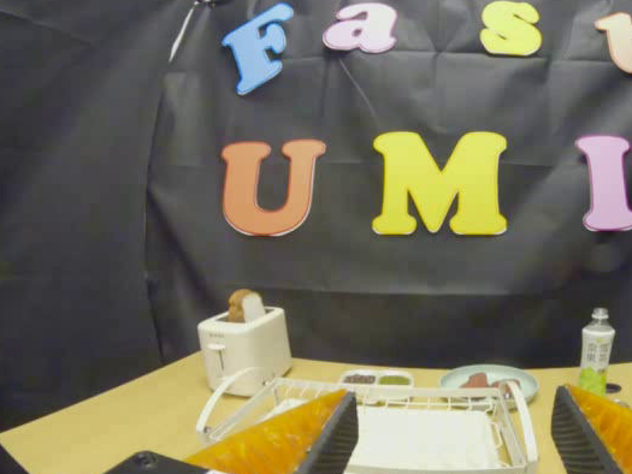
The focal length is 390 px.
I'd like to know the distance between point (x=198, y=179) and the bottle located at (x=596, y=350). Measure in centimeters. Round it.
They're about 112 cm apart.
the depth at the bottle located at (x=596, y=350) in centimeters? Round it.
Roughly 51 cm.
Estimate the distance that separates point (x=620, y=89) and point (x=421, y=135). Measure in centimeters. Round it.
Straight line: 61 cm.
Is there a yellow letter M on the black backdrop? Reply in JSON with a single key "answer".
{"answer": "yes"}
How far apart, point to point, are the white toaster located at (x=242, y=347) and point (x=526, y=105) in centimeters? Round it.
Straight line: 96 cm.
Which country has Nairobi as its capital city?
Nairobi is the capital city of Kenya.
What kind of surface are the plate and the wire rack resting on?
A light tan tabletop.
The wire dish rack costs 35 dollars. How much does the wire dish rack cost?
The wire dish rack costs 35 dollars.
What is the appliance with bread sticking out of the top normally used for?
It is normally used for browning slices of bread.
